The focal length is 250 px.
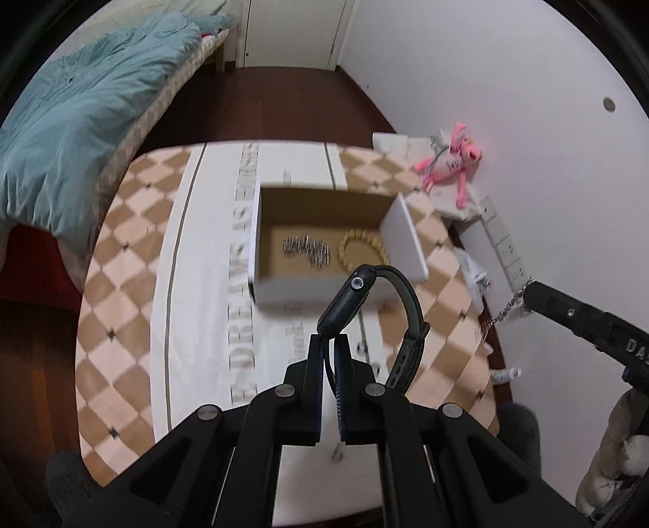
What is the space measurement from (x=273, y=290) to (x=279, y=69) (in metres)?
2.384

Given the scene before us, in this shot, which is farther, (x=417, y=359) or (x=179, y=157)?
(x=179, y=157)

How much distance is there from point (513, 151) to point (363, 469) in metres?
0.932

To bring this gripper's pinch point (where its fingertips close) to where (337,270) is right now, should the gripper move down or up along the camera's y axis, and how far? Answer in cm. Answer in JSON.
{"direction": "up", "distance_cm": 4.2}

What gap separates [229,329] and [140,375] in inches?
4.87

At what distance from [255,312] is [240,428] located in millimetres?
209

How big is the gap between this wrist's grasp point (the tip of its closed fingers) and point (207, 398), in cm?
17.4

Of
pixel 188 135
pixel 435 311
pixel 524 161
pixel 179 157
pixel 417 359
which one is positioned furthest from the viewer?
pixel 188 135

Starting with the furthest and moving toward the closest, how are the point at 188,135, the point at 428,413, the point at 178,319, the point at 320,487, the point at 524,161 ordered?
the point at 188,135, the point at 524,161, the point at 178,319, the point at 320,487, the point at 428,413

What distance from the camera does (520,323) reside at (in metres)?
0.653

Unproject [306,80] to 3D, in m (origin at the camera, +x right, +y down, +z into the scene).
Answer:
(-0.167, -1.610, 1.582)

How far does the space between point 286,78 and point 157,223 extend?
1.978 m

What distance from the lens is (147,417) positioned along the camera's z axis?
18.5 centimetres

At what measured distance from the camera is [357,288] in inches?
4.43

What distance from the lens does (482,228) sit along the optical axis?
0.795 metres

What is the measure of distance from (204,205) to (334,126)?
124.1 centimetres

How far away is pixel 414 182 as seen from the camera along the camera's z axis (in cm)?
43.7

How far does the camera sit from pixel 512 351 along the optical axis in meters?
0.687

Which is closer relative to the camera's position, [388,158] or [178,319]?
[178,319]

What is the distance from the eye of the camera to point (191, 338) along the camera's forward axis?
238mm

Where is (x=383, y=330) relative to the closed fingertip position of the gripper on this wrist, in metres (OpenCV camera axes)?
(0.069, 0.030, 0.160)

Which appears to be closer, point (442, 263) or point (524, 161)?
point (442, 263)

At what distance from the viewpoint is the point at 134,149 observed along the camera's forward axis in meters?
0.399

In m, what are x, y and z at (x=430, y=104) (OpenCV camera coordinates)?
(0.494, -0.809, 0.895)

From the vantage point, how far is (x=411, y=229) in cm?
27.6

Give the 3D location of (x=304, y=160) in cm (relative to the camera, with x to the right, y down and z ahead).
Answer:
(-3.7, -20.1, 39.8)

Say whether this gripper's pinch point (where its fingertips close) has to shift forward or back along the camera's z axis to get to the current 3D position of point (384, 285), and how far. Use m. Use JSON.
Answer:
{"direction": "forward", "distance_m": 0.145}
